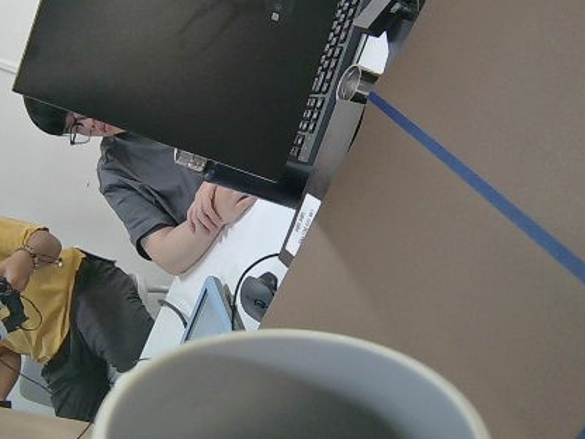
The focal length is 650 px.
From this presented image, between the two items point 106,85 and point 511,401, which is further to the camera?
point 106,85

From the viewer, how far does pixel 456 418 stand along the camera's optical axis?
0.14 meters

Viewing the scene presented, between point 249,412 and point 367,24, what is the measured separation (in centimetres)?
73.0

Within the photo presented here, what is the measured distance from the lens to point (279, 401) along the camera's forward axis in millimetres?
173

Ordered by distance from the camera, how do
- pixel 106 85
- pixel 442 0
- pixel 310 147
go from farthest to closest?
pixel 310 147 > pixel 106 85 > pixel 442 0

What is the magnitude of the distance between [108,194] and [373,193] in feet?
3.20

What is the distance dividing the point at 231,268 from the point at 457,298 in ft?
2.47

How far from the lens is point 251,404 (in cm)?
17.2

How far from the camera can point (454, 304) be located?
0.50 metres

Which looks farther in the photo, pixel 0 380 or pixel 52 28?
pixel 0 380

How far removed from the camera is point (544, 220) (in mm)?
445

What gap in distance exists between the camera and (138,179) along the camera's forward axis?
1.44m

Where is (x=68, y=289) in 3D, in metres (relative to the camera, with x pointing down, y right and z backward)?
(0.214, -0.686, -1.944)

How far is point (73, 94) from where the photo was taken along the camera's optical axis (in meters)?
0.65

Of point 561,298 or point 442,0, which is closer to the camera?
point 561,298

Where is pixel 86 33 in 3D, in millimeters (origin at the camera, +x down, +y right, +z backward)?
(-191, -211, -648)

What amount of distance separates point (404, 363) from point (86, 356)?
6.421 feet

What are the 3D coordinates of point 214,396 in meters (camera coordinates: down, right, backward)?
(0.046, -0.020, -0.169)

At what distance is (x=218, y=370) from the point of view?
16.8 cm

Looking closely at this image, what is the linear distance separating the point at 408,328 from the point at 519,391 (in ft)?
0.41

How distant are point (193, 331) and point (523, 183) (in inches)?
34.04

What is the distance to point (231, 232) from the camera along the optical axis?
49.76 inches

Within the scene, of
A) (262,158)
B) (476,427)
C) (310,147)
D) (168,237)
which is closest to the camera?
(476,427)
